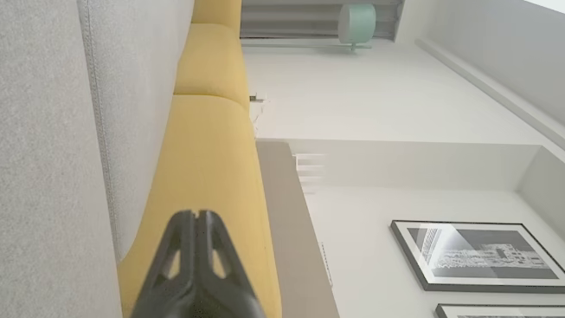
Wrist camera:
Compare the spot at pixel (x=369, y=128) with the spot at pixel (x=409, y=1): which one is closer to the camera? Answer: Pretty sure it's the spot at pixel (x=369, y=128).
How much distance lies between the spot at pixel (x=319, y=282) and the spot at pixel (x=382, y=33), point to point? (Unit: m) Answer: Just about 3.13 m.
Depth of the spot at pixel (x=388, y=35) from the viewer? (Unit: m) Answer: Roughly 4.05 m.
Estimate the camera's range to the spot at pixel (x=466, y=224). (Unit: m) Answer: Close to 2.16 m.
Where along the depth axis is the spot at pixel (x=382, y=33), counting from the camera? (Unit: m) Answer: It's roughly 4.04 m from the lens.
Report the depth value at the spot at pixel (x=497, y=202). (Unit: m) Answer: The camera is 2.45 m from the spot at pixel (x=497, y=202).
